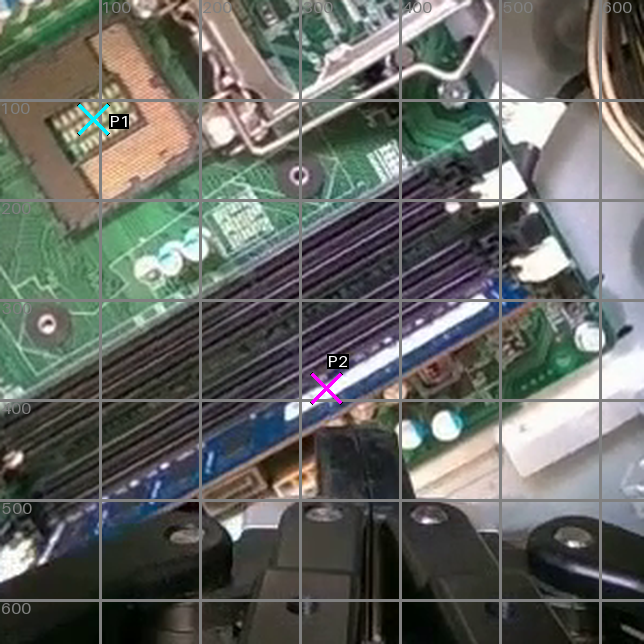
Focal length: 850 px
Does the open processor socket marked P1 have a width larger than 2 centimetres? Yep.
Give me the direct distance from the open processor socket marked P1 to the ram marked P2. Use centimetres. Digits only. 8.7
